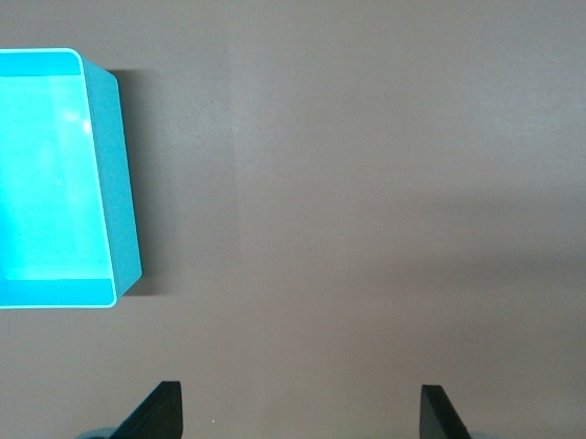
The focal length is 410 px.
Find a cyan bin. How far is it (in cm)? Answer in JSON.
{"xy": [63, 224], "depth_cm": 61.8}
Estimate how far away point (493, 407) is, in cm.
69.1
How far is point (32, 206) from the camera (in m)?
0.611
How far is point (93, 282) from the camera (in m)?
0.625
